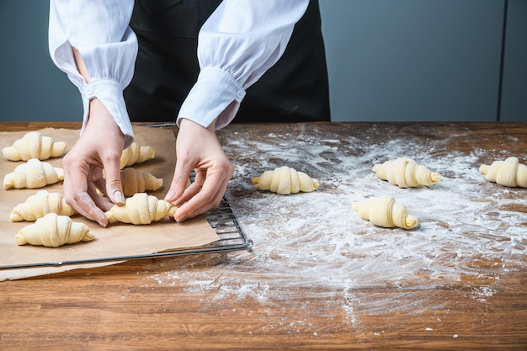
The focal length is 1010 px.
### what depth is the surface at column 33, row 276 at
4.1 feet

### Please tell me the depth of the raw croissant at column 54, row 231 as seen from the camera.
4.3 feet

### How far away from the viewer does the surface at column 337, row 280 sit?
4.1 feet

